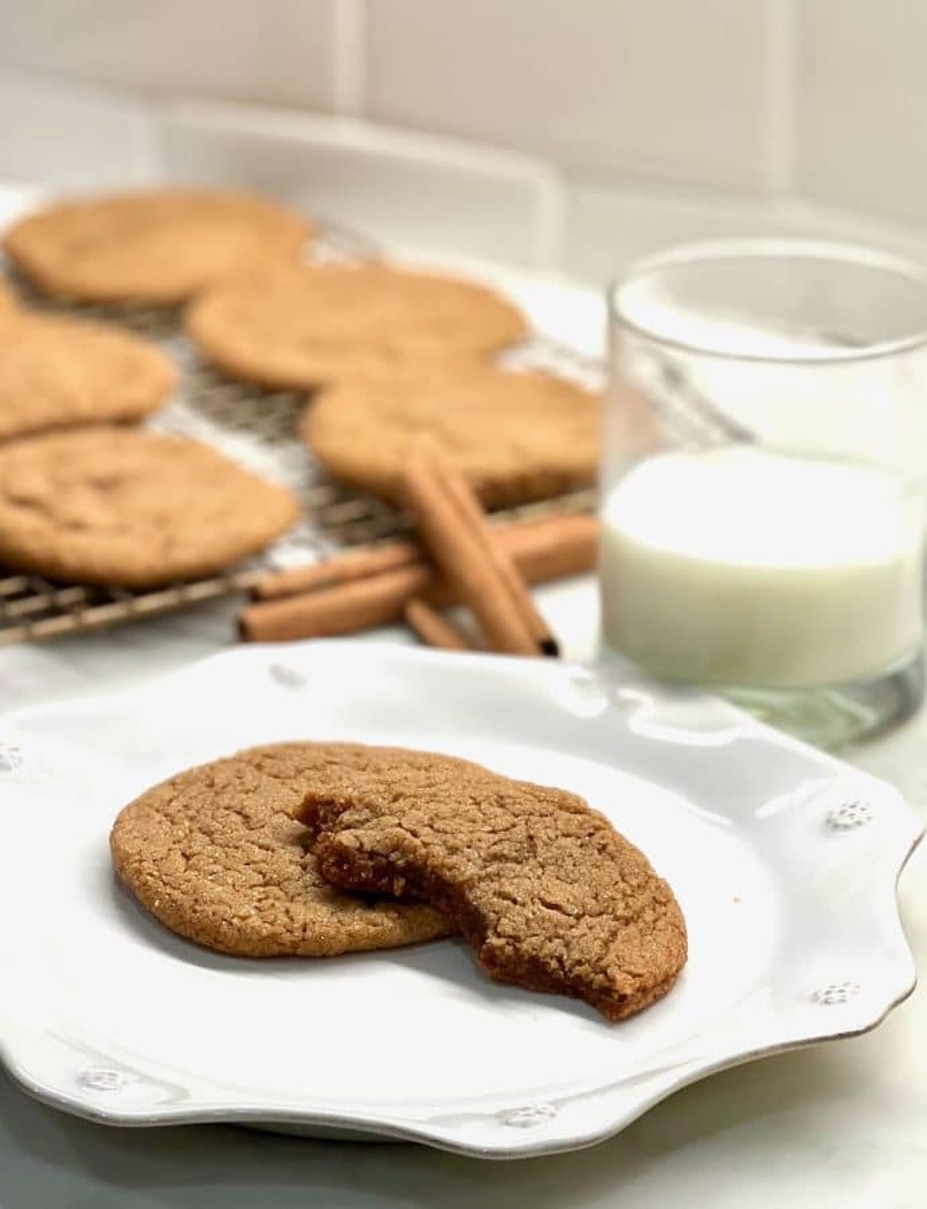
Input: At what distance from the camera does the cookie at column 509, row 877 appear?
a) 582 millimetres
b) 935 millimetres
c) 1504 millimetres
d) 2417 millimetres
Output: a) 582 millimetres
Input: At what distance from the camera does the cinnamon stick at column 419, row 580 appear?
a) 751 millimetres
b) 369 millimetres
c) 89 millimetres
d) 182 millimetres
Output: a) 751 millimetres
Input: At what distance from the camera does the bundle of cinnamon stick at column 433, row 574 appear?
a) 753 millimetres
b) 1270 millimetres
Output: a) 753 millimetres
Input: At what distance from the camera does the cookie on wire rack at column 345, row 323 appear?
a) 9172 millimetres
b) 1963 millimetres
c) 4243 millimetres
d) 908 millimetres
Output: d) 908 millimetres
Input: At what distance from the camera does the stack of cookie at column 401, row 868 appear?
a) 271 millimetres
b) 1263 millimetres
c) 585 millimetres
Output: c) 585 millimetres
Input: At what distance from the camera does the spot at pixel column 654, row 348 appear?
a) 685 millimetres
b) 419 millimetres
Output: a) 685 millimetres
